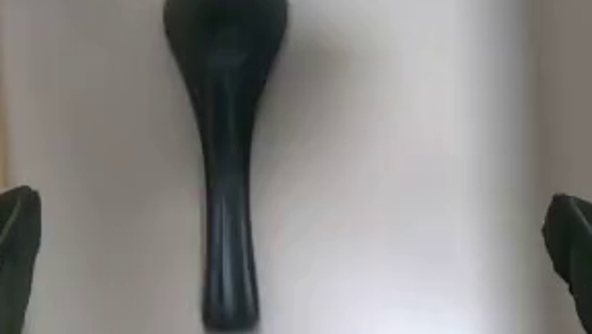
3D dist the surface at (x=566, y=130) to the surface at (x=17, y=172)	21.2 cm.
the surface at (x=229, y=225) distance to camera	25.7 cm.
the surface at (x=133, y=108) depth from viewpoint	27.5 cm.
